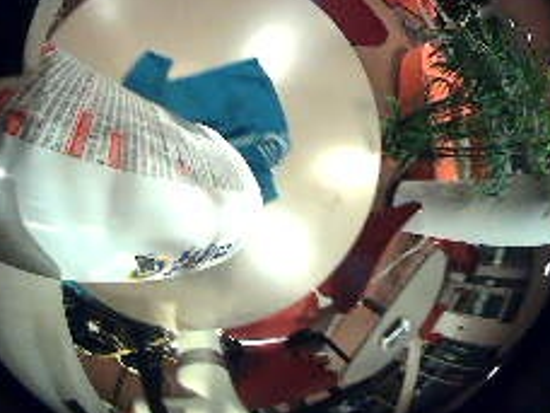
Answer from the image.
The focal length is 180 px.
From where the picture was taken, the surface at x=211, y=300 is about 36.5 centimeters away.
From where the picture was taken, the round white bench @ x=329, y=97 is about 39.2 centimeters away.
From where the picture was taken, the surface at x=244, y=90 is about 29.7 centimeters away.
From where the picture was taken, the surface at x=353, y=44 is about 55.9 centimeters away.
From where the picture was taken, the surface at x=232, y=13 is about 25.5 centimeters away.
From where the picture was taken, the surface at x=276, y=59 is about 32.0 centimeters away.
